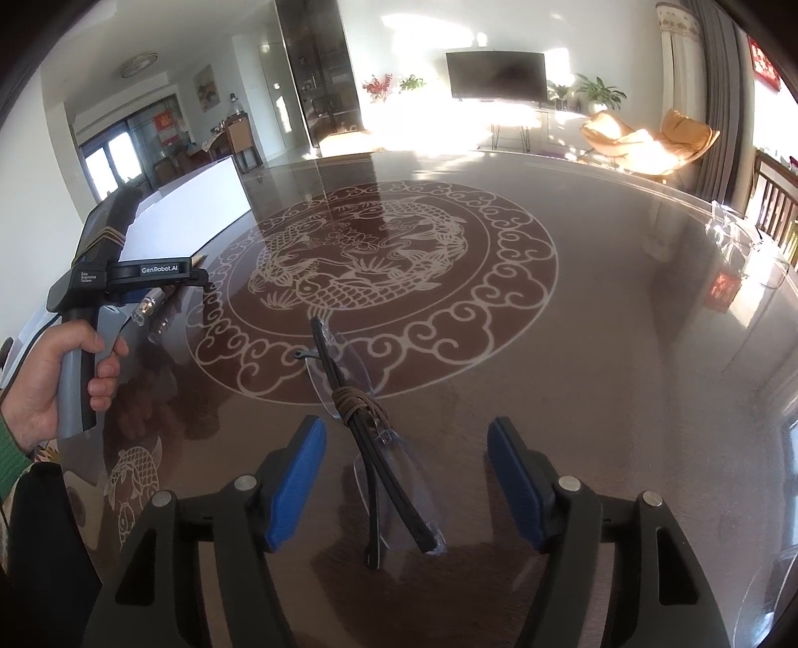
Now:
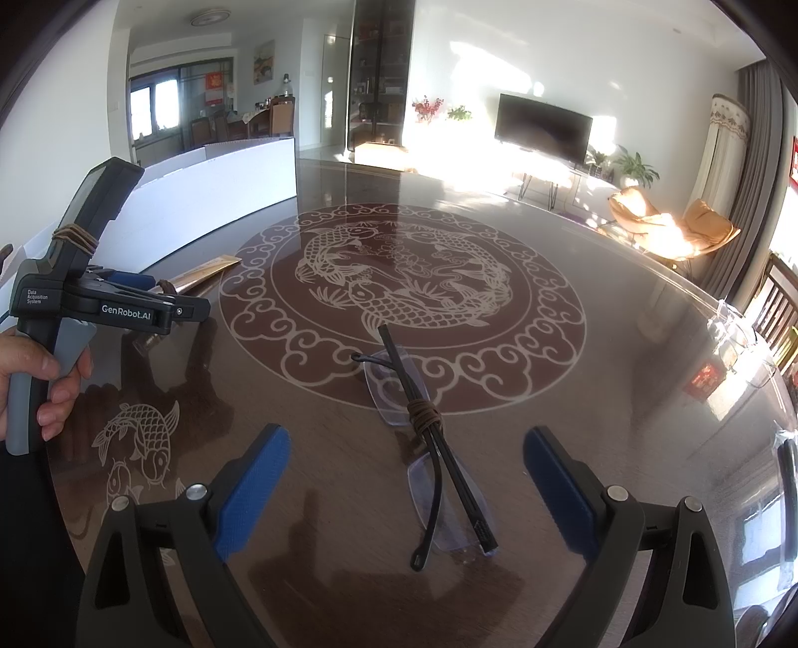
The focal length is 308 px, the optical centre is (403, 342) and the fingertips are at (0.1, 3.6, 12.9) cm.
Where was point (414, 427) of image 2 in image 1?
[341, 421]
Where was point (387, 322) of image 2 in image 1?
[332, 310]
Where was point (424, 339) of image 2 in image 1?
[370, 318]
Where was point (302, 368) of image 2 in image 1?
[255, 378]
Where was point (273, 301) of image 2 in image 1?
[229, 320]
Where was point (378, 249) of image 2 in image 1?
[325, 239]
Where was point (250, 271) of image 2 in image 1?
[209, 297]
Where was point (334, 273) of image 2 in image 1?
[283, 276]
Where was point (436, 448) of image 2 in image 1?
[361, 443]
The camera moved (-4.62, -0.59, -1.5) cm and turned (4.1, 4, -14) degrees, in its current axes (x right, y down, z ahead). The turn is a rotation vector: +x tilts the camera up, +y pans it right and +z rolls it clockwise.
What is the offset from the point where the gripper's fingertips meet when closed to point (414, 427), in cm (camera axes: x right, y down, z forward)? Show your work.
Match in image 1: (341, 421)
Lens distortion: small
Corrected for the turn = (341, 421) rotated by (-4.1, -4, 14) degrees = (296, 426)
Parallax in x = 296 - 414 = -118 px
Pixels from centre = 296 - 403 = -107 px
Depth = (focal length * move right - pixels from centre * move ahead) / parallax = (308 * (-4.62) - (-107) * (-1.5)) / (-118) = (-1422.96 - 160.5) / (-118) = -1583.46 / (-118) = 13.4 cm
Right of the camera = (x - centre x) * depth / focal length = (414 - 403) * 13.4 / 308 = 0.5 cm
Down from the camera = (y - centre y) * depth / focal length = (427 - 342) * 13.4 / 308 = 3.7 cm
From the fingertips = (right, down, depth) - fingertips = (0.5, 3.7, 13.4) - (0.1, 3.6, 12.9) = (0.4, 0.1, 0.5) cm
Would closing now pinch that exact spot? yes
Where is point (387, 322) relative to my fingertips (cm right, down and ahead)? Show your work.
Match in image 1: (332, 310)
Lens distortion: small
Corrected for the turn = (332, 310) rotated by (-4.1, -4, 14) degrees = (317, 313)
Parallax in x = 317 - 387 = -70 px
Pixels from centre = 317 - 403 = -86 px
Depth = (focal length * move right - pixels from centre * move ahead) / parallax = (308 * (-4.62) - (-86) * (-1.5)) / (-70) = (-1422.96 - 129) / (-70) = -1551.96 / (-70) = 22.2 cm
Right of the camera = (x - centre x) * depth / focal length = (387 - 403) * 22.2 / 308 = -1.2 cm
Down from the camera = (y - centre y) * depth / focal length = (322 - 342) * 22.2 / 308 = -1.4 cm
From the fingertips = (right, down, depth) - fingertips = (-1.2, -1.4, 22.2) - (0.1, 3.6, 12.9) = (-1.3, -5.0, 9.3) cm
Would closing now pinch that exact spot? no
